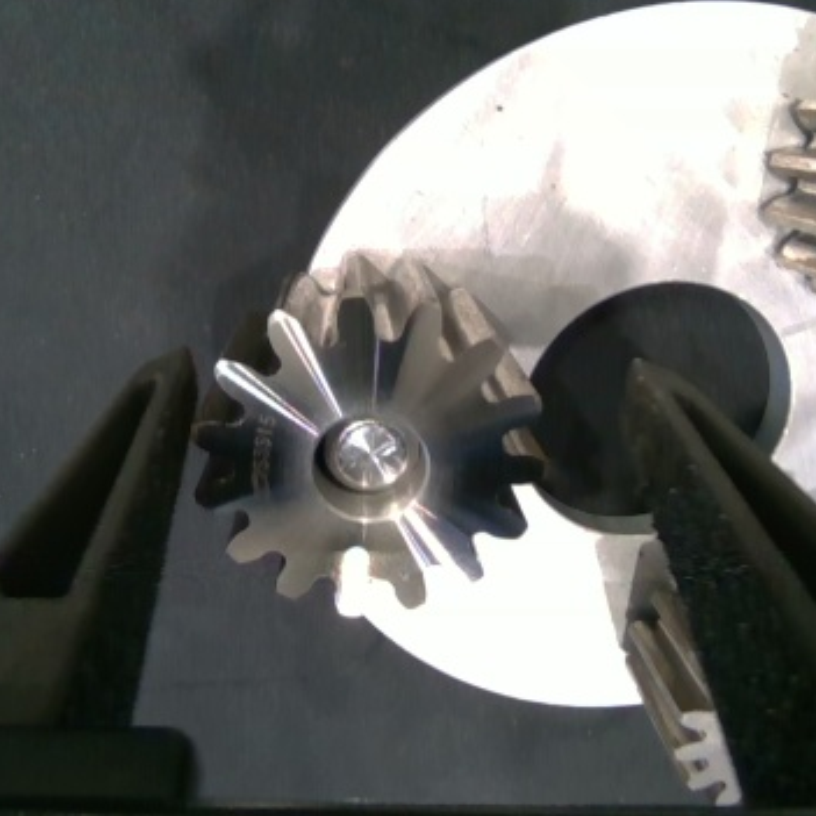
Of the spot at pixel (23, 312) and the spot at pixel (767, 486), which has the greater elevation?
The spot at pixel (767, 486)
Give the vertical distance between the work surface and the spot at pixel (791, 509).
56 mm
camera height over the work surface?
135 mm
